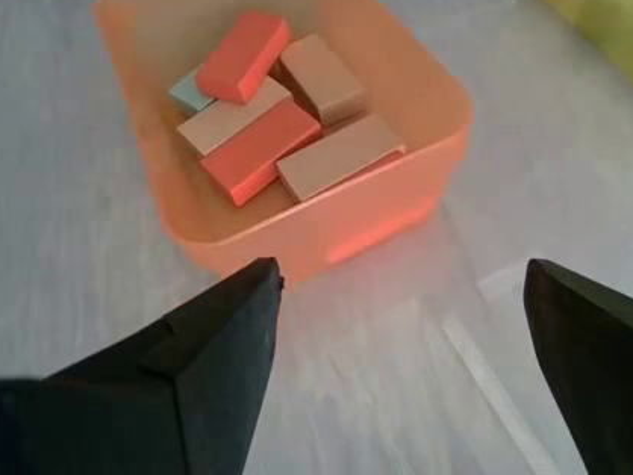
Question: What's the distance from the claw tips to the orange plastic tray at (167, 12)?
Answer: 0.240 meters, roughly.

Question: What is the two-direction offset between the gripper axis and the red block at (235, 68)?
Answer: In the tool frame, pointing the fingers straight at the red block at (235, 68) calls for a shift of 0.076 meters to the left and 0.029 meters up.

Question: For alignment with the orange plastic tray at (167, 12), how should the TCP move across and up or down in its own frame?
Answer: The gripper should go 0.117 meters to the left and 0.058 meters up.

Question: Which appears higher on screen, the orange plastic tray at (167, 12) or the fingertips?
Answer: The orange plastic tray at (167, 12) is higher in the photo.

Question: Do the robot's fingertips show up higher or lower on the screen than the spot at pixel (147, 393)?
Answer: In the picture, the robot's fingertips appear higher than the spot at pixel (147, 393).

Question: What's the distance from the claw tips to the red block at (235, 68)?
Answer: 0.199 meters, roughly.

